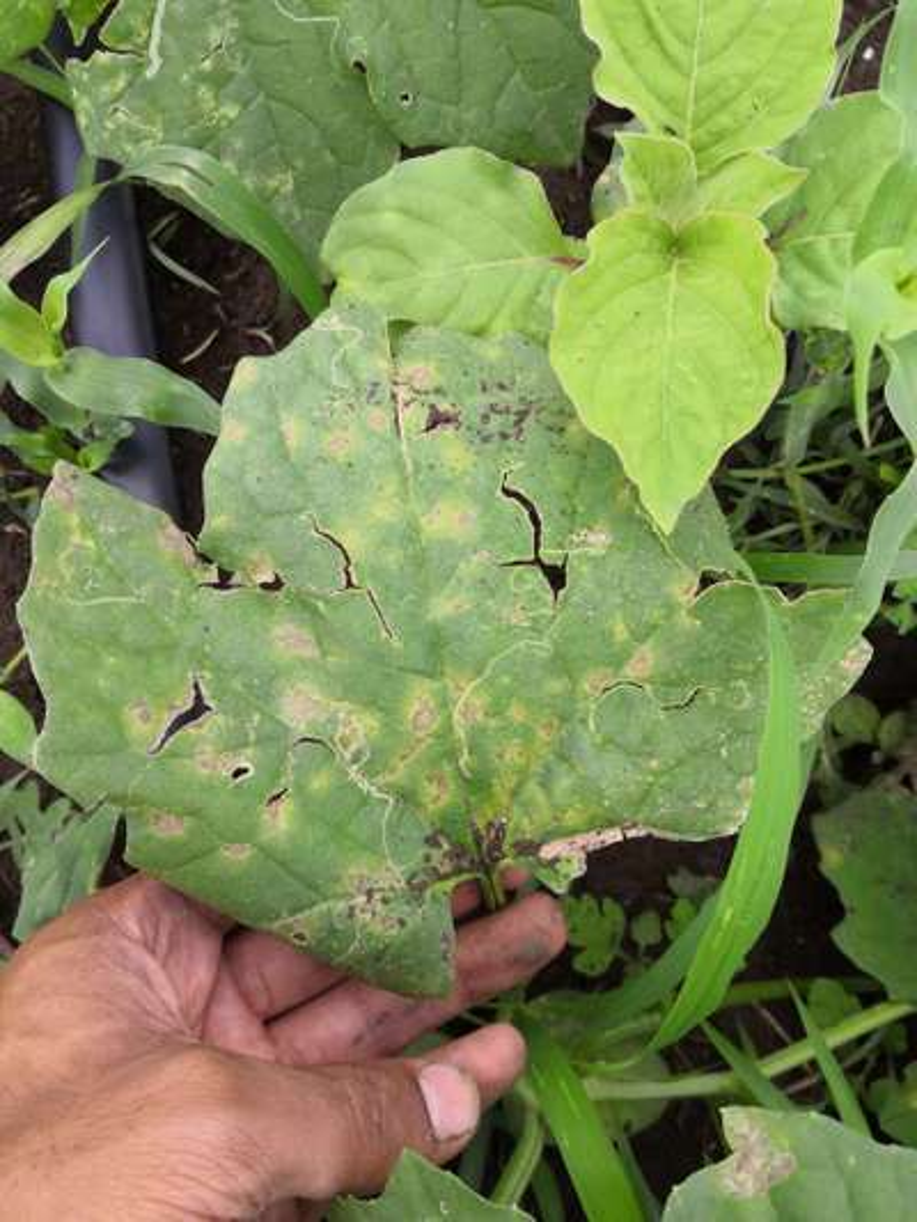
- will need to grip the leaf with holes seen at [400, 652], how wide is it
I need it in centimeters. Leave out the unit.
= 22.4
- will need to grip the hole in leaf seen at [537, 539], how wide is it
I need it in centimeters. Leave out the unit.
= 1.2
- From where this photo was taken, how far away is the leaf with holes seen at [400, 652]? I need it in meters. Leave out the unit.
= 0.608
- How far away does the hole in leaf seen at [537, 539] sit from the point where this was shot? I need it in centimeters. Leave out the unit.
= 60.7
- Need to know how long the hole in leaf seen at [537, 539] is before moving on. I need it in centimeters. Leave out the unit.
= 3.6
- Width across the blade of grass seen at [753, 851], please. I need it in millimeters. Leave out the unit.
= 13
